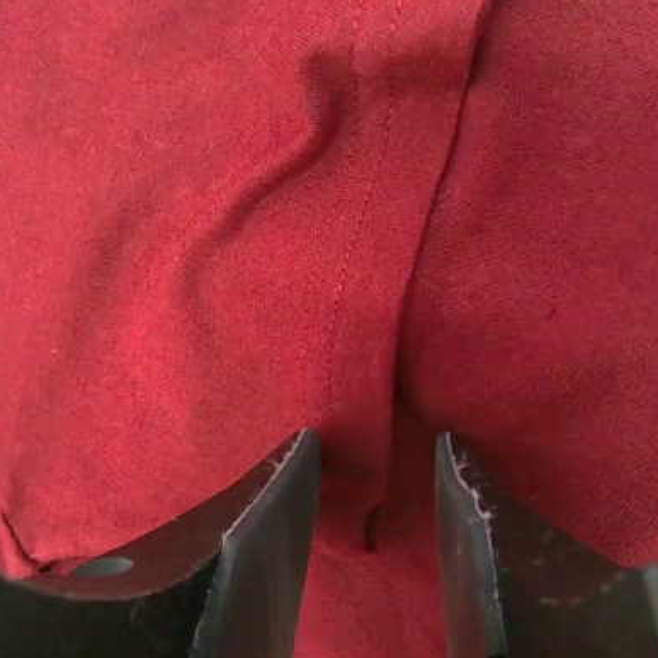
What is the distance that the fingertips are from the maroon cloth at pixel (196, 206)?
[A] 0.9 inches [B] 0.5 inches [C] 2.6 inches [D] 1.5 inches

C

